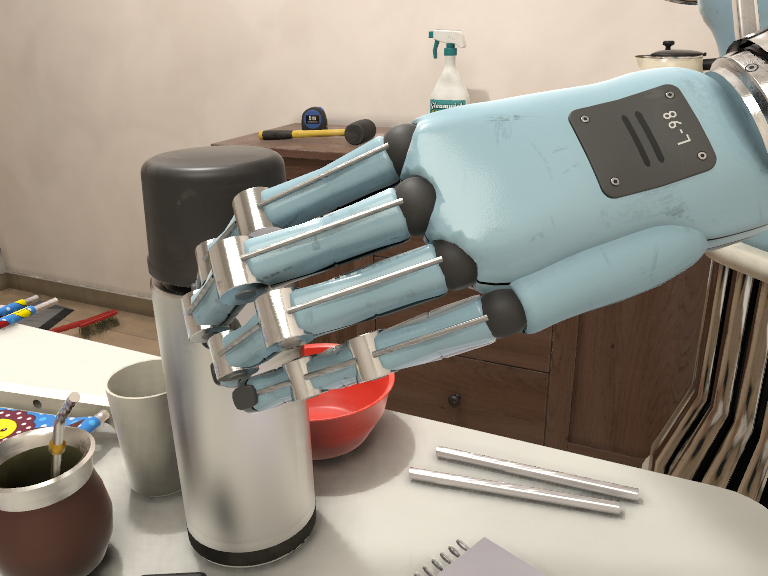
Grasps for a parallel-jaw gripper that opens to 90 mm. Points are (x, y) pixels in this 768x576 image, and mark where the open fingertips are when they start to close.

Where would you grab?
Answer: [[481, 505], [495, 476]]

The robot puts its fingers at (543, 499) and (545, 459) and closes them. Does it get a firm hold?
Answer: No

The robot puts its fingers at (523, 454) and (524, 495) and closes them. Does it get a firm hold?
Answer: No

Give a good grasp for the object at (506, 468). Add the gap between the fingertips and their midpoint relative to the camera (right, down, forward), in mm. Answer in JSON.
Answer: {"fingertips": [[490, 479], [502, 457]], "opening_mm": 34, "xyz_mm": [95, 151, 575]}

